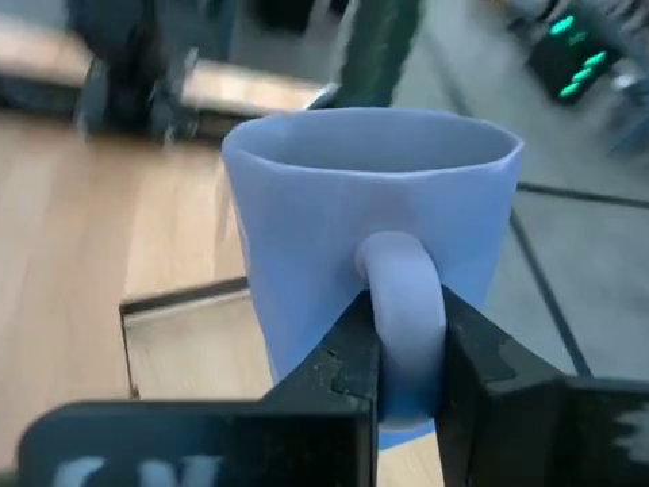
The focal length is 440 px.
Input: Between the spot at pixel (76, 415) and the spot at pixel (307, 133), how far is it, in cm?
Output: 14.0 centimeters
Input: Depth to the spot at pixel (76, 415), please. (in cm)
Output: 3.6 centimeters
Input: Tell which is farther away: the spot at pixel (27, 422) or the spot at pixel (559, 172).
Output: the spot at pixel (559, 172)
